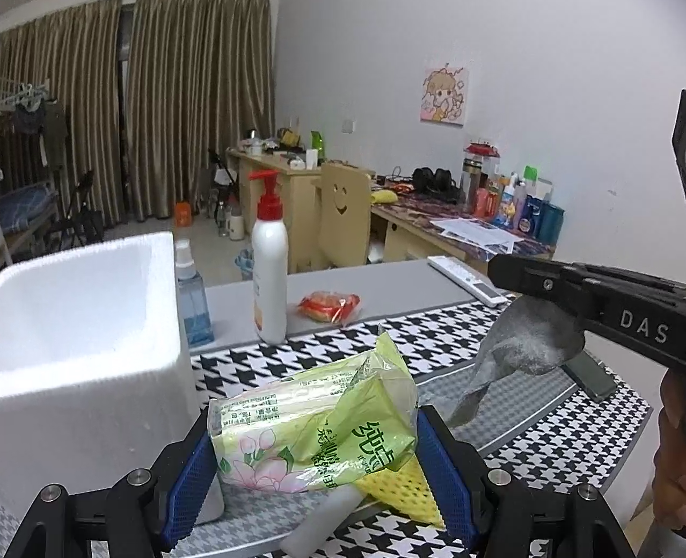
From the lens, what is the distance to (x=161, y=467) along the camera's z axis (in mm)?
69

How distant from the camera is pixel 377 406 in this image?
0.10 metres

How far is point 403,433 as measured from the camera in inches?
4.02

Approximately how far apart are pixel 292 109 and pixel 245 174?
0.94 metres

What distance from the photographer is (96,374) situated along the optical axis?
10.3 centimetres

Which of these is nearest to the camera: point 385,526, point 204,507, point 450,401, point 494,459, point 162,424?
point 162,424

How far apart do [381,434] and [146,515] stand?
0.08 meters

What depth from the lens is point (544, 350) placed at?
13.1cm

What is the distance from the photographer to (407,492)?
213 mm

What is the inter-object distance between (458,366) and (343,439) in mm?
332

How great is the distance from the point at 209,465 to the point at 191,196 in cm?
374.4

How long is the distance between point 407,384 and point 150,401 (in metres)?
0.11

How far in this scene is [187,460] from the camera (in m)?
0.07

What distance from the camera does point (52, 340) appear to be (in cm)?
20.9

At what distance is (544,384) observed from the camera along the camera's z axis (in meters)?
0.37

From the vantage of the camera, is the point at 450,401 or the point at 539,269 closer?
the point at 539,269

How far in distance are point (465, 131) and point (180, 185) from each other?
308.7cm

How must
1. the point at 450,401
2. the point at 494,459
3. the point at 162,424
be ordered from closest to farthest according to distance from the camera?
the point at 162,424 → the point at 494,459 → the point at 450,401

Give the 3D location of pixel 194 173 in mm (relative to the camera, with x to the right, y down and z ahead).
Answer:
(-1625, -1226, 3308)

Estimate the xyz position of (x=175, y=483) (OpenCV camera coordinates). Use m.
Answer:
(-0.042, 0.050, 0.064)

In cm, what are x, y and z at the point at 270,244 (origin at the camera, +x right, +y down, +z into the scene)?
(-7.5, -3.7, 33.7)

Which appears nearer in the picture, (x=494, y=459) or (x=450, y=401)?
(x=494, y=459)

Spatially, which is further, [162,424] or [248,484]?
[162,424]
